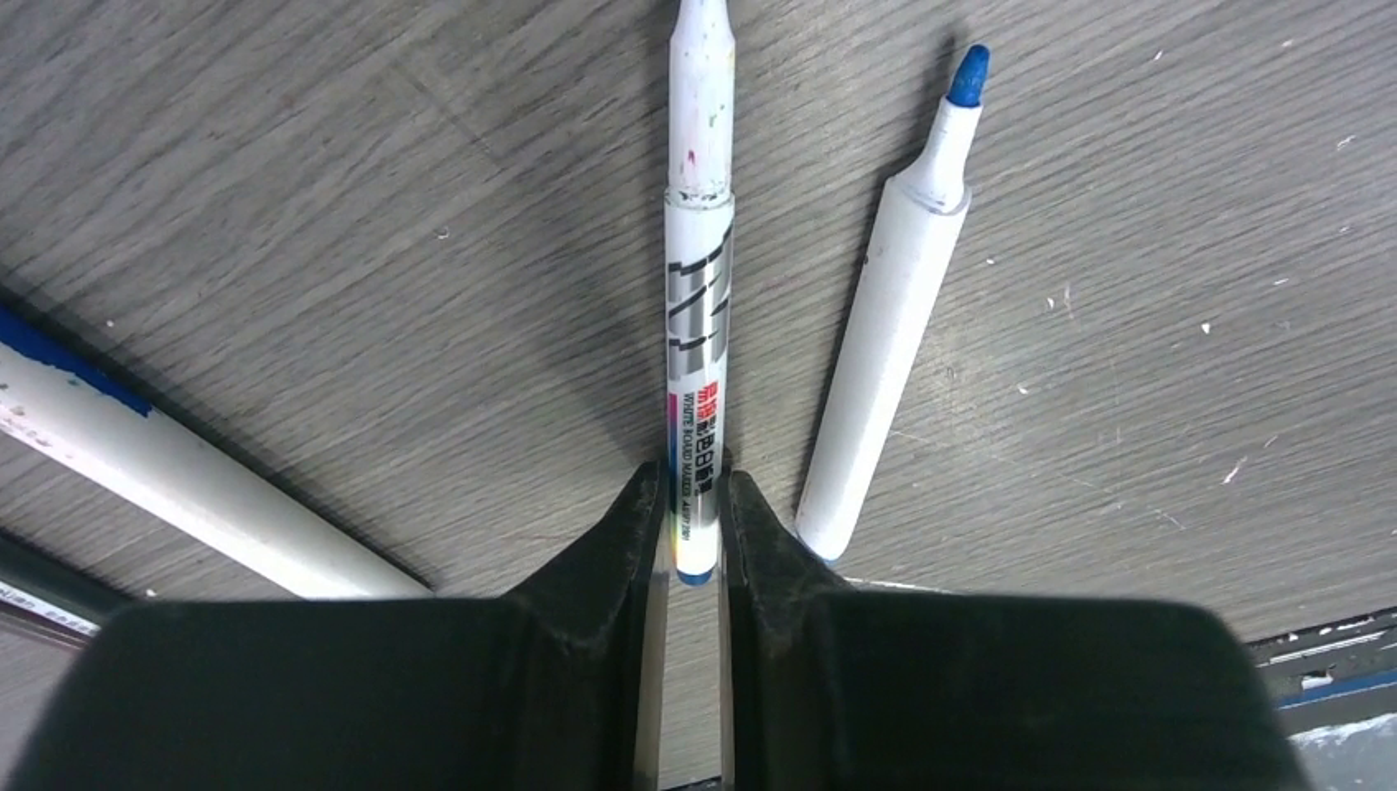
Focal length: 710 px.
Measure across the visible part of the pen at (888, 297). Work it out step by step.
Physical size ≈ 1.3 cm
Edge pixels: (859, 287), (932, 313)
Size in pixels = √((932 - 859)² + (313 - 287)²) = 77 px
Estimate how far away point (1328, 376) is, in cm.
14.6
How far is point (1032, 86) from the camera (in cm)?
9.8
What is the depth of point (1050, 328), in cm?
13.0
